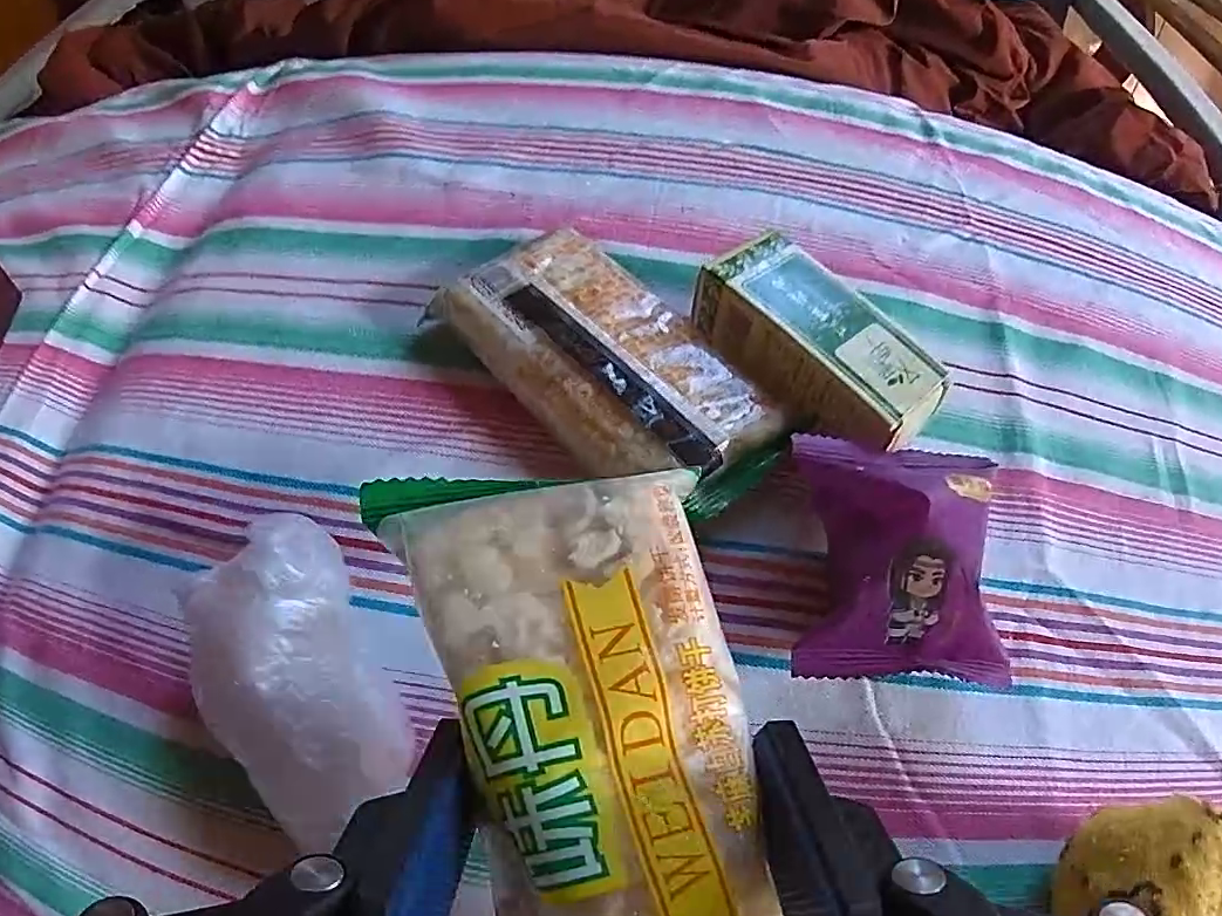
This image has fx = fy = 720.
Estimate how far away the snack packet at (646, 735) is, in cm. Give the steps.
Physical size ≈ 4.3 cm
Edges: (472, 775), (744, 714)
Apparent size = sqrt((744 - 472)^2 + (775 - 714)^2) = 279 px
Distance = focal length * physical size / apparent size = 720 * 4.3 / 279 = 11.1 cm
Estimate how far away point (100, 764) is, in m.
0.146
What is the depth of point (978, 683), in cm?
16.9
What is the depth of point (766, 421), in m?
0.181
